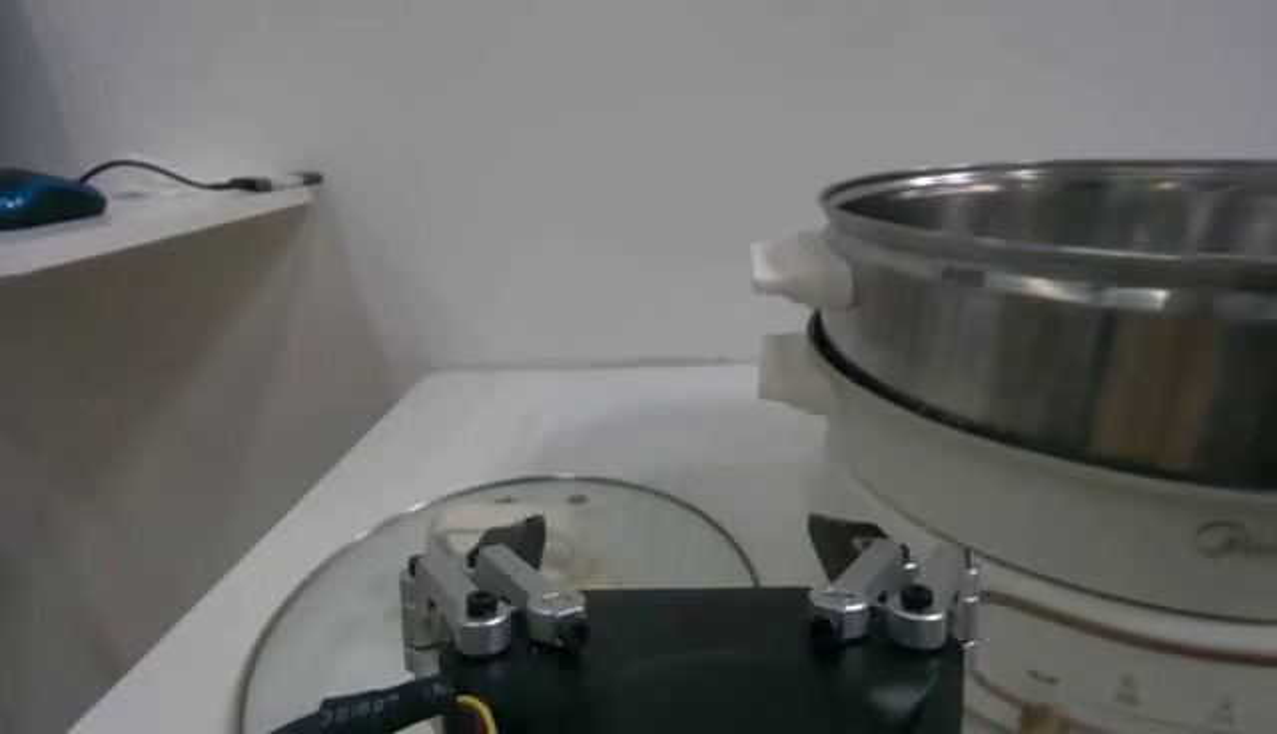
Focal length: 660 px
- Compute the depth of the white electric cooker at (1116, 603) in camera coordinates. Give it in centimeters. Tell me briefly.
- Its depth is about 24.2 centimetres.
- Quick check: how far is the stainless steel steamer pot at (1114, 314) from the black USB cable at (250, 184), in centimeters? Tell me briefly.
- I get 70.1 centimetres.
